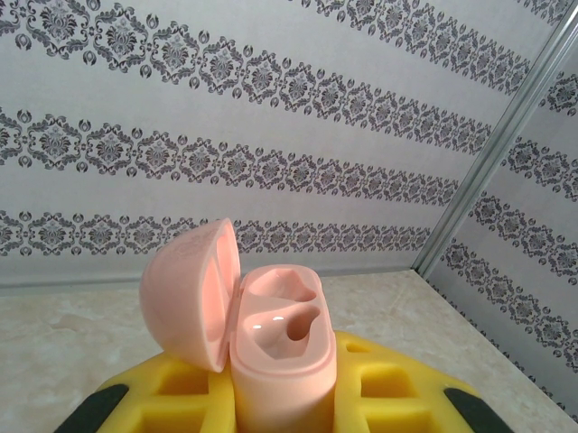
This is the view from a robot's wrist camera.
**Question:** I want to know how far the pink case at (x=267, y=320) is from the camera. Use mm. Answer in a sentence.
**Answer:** The pink case at (x=267, y=320) has a depth from the camera of 76mm.

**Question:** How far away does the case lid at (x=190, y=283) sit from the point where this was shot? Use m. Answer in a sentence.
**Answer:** The distance between the lens and the case lid at (x=190, y=283) is 0.067m.

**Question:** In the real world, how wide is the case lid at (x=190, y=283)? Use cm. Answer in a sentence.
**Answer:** The span of the case lid at (x=190, y=283) from edge to edge is 2.2cm.

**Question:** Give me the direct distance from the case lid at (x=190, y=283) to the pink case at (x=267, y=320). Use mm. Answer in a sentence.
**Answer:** The actual distance between the case lid at (x=190, y=283) and the pink case at (x=267, y=320) is close to 19mm.

